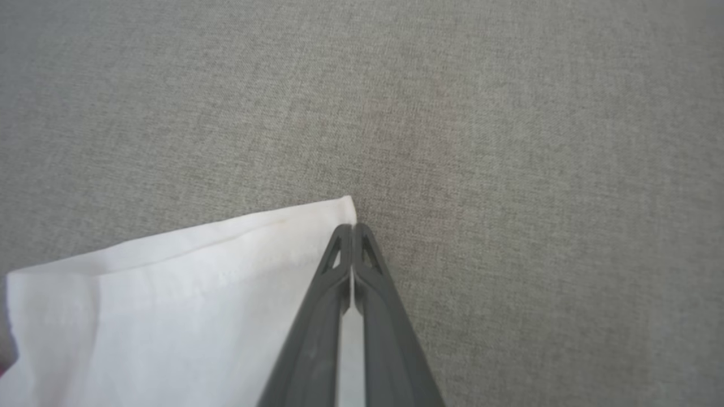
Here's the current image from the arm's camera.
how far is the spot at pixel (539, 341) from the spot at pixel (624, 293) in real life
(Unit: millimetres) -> It's about 35 mm.
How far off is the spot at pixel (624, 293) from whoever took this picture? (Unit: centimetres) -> About 9.3 cm.
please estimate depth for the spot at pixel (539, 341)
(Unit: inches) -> About 3.6 in from the camera.
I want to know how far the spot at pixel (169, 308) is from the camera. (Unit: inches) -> Approximately 4.0 in.
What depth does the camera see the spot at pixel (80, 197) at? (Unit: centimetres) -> Roughly 11.5 cm.
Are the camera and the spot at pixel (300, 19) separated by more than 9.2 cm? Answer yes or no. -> Yes
